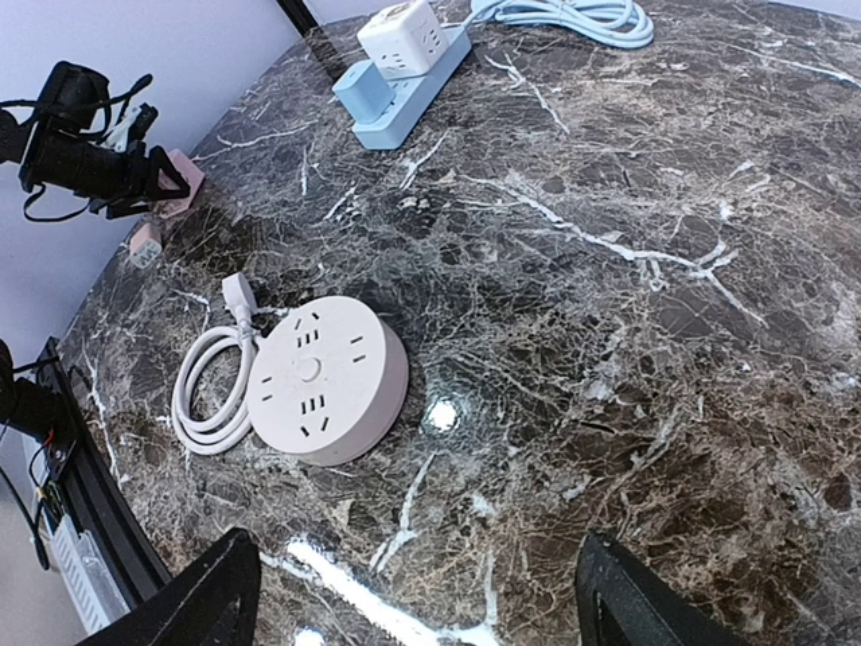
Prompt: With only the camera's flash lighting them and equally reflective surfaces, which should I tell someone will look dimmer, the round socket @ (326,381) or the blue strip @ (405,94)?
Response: the blue strip

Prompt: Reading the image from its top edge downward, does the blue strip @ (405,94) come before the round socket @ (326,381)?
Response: yes

